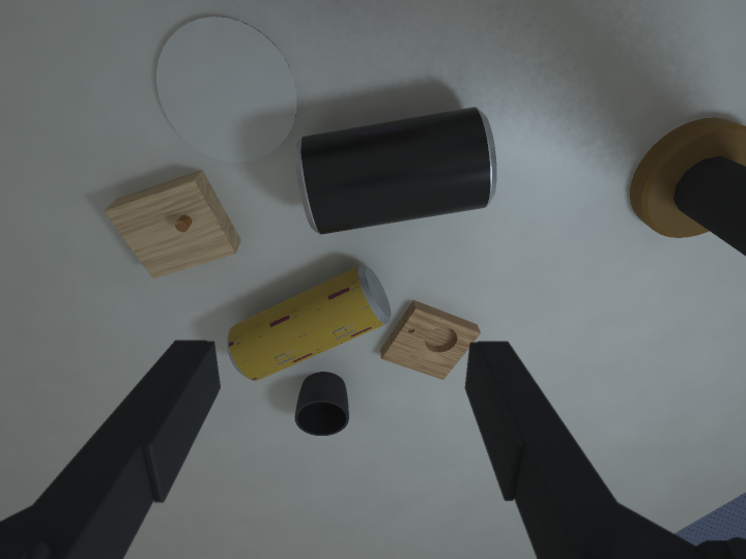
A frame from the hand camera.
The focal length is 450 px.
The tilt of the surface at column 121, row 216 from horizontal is 0 degrees.
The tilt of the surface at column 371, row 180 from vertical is 73 degrees.
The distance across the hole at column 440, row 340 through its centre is 3 cm.
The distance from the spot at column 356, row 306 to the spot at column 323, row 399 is 12 cm.
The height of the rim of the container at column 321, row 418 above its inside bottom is 3 cm.
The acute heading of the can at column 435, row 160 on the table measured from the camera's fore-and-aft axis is 85 degrees.
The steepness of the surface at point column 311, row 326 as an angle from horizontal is 27 degrees.
